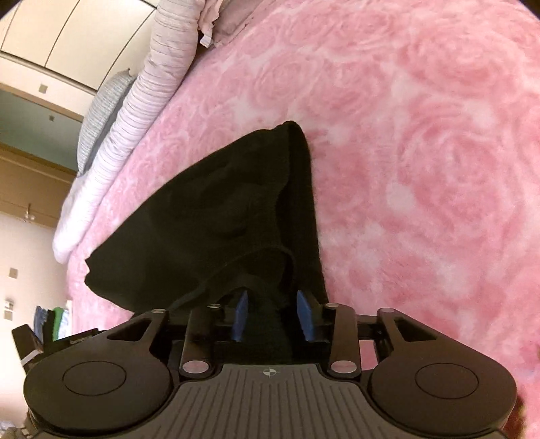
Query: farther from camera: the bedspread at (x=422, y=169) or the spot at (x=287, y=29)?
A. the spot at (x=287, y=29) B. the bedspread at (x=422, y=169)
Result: A
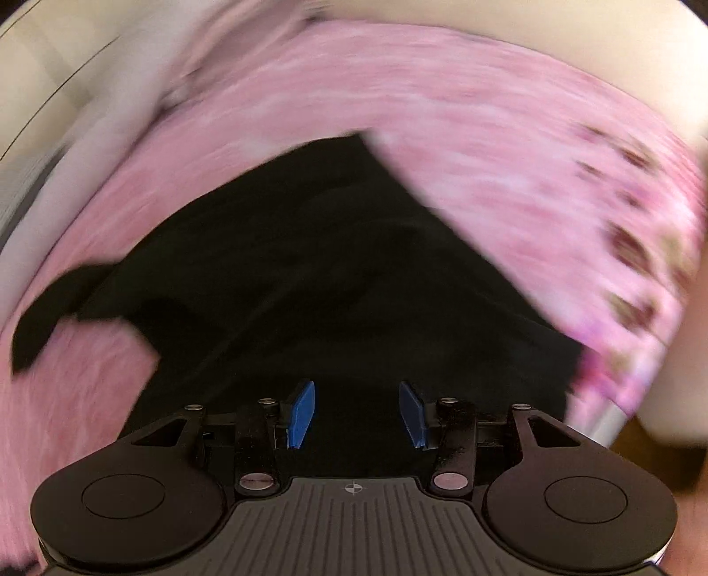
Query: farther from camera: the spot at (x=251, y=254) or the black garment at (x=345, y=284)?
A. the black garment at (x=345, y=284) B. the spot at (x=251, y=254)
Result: B
